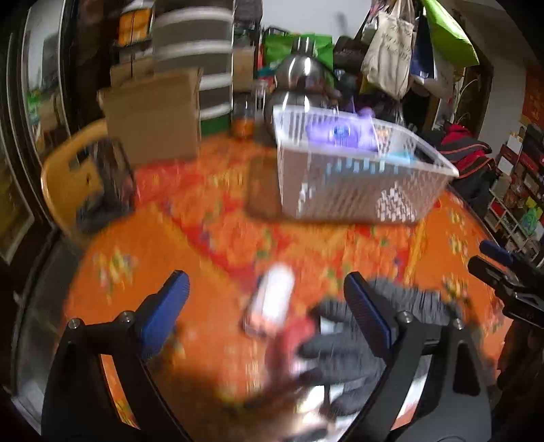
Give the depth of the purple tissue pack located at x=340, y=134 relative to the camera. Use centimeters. 30.3 centimeters
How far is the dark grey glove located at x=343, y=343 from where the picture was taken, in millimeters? 153 millimeters
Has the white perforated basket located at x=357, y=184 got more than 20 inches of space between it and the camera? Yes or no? no
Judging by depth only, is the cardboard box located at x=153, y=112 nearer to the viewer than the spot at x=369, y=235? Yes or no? no
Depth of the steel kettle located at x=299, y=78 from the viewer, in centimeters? 38.0 centimeters
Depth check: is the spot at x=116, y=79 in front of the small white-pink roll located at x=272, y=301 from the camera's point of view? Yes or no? no
